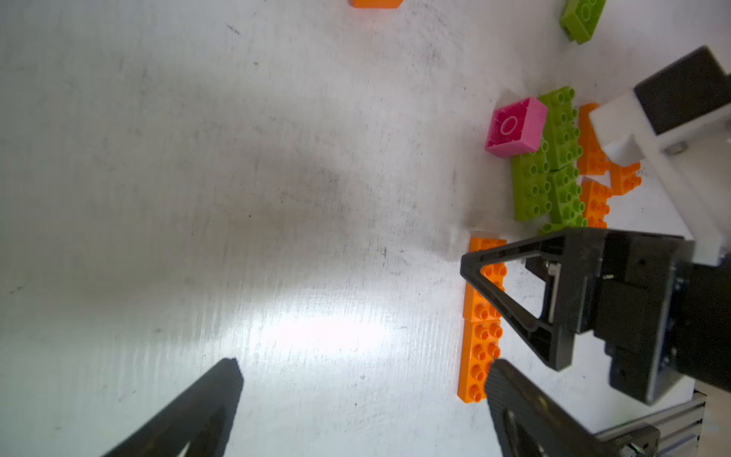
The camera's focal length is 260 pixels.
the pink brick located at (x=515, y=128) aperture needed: 1.5 in
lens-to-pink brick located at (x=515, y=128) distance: 7.4 in
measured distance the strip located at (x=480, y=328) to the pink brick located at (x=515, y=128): 5.7 in
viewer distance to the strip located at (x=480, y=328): 8.0 in
